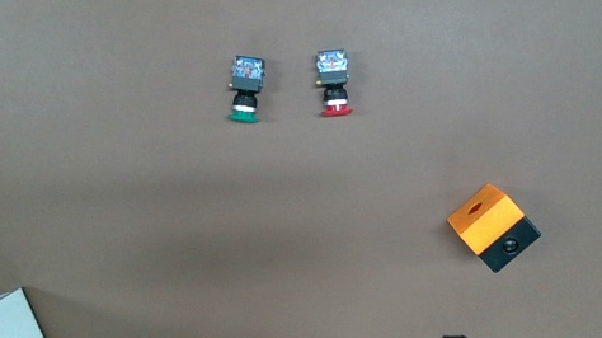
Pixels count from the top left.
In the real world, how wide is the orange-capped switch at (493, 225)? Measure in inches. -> 3.4 in
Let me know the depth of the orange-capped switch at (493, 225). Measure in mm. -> 569 mm
